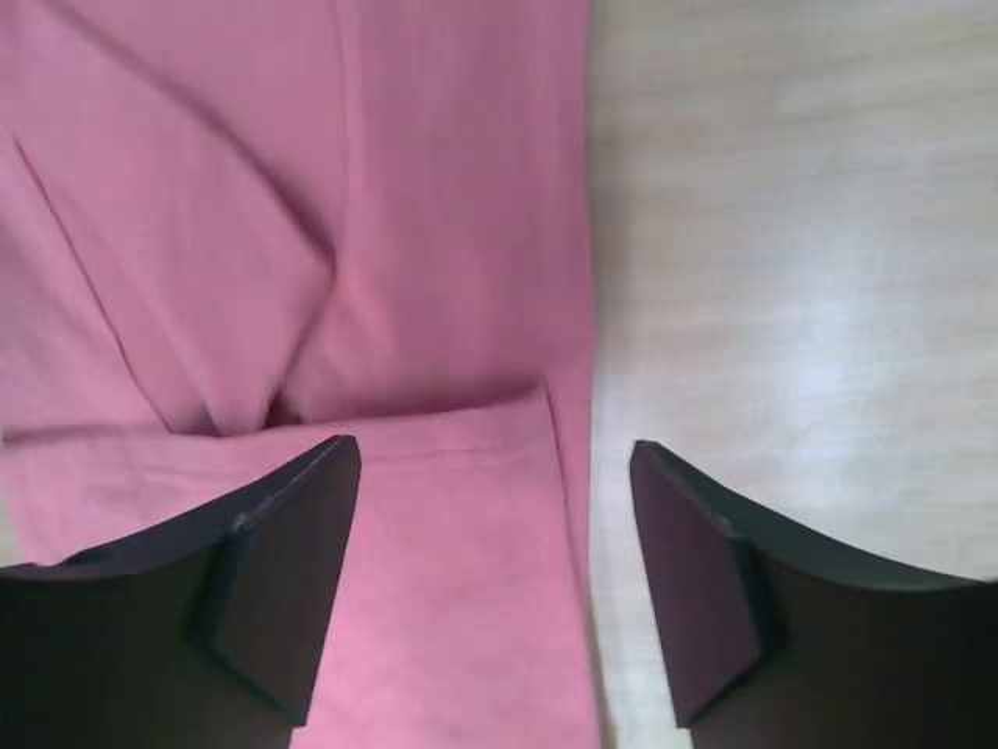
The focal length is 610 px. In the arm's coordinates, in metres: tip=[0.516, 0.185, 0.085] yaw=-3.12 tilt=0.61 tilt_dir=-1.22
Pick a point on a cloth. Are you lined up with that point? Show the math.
Cloth: pixel (300, 214)
Spot straight below the gripper: (532, 373)
Error right in the picture: about -0.079 m
Error up in the picture: about 0.051 m
Picture right, in the arm's axes = (cos(yaw), sin(yaw)) = (cos(-3.12), sin(-3.12)) = (-1.000, -0.022)
Picture up, in the arm's axes = (-sin(yaw), cos(yaw)) = (0.022, -1.000)
Move = error right * picture right + error up * picture up = -0.079 * (-1.000, -0.022) + 0.051 * (0.022, -1.000) = (0.080, -0.049) m
Target = tip + move = (0.516, 0.185) + (0.080, -0.049) = (0.596, 0.136) m
Length of the move = sqrt(0.080^2 + (-0.049)^2) = 0.094 m
Lined up (within 0.02 m)? 0.094 >= 0.02, so no
